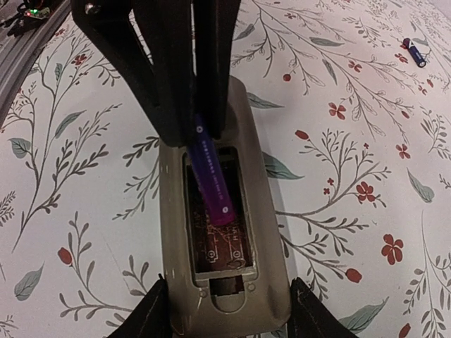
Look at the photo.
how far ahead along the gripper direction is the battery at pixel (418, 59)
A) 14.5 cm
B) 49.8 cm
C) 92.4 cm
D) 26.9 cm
A) 14.5 cm
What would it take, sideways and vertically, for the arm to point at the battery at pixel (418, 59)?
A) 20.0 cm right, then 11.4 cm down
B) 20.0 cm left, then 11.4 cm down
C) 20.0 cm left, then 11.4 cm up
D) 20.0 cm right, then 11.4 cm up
D) 20.0 cm right, then 11.4 cm up
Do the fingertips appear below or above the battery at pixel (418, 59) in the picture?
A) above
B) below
B) below
